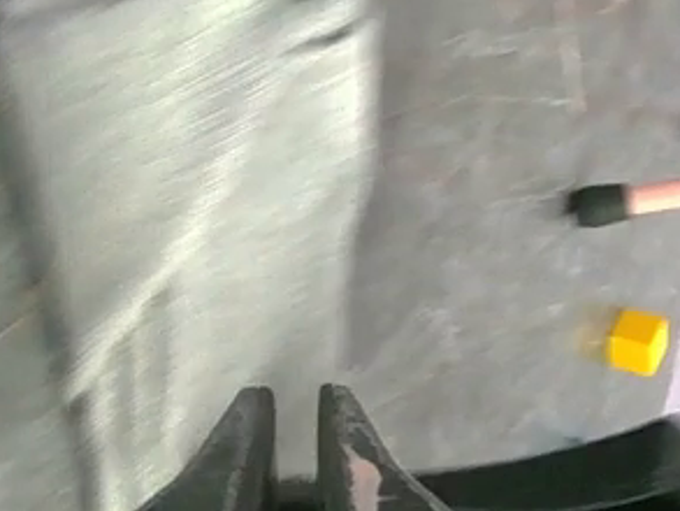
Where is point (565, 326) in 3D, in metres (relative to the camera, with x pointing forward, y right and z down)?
(0.514, 0.114, 0.036)

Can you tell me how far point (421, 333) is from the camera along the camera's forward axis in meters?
0.364

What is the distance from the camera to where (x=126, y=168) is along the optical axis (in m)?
0.209

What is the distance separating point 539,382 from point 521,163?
0.130 meters

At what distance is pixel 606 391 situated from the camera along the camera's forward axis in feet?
1.998

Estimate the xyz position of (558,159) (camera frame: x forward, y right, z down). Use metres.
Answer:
(0.451, 0.096, -0.043)

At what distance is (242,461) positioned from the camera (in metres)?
0.109

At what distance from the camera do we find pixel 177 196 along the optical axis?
0.222m

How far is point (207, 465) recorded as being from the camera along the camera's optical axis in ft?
0.356

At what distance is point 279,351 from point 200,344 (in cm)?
3.6

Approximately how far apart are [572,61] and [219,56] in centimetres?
26.0

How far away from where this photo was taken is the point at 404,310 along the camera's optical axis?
0.350m

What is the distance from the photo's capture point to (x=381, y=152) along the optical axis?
314 mm

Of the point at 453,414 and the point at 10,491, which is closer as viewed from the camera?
the point at 10,491

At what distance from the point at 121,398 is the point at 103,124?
0.064 meters

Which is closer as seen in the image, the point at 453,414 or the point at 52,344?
the point at 52,344

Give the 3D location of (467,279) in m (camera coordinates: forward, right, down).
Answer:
(0.390, 0.049, 0.010)

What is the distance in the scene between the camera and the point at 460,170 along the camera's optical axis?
1.194 ft

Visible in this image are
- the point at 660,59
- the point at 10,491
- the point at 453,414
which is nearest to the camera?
the point at 10,491

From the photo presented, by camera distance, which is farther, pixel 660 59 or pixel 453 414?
pixel 660 59

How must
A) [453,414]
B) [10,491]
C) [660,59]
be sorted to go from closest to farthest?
[10,491]
[453,414]
[660,59]

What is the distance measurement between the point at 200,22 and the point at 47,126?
4.0 cm

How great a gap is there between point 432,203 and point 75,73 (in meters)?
0.179
